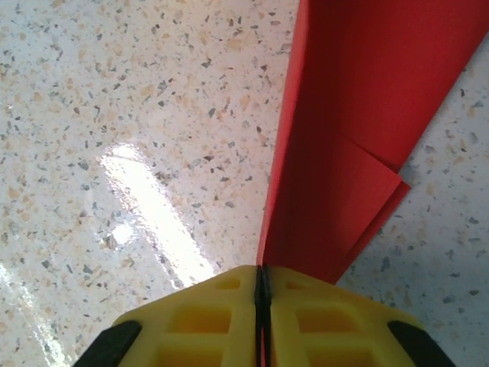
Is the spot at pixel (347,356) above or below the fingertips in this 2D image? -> Below
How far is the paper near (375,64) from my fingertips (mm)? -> Roughly 70 mm
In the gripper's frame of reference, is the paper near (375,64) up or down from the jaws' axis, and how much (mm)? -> Up: 48 mm
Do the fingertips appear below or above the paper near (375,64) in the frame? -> Below
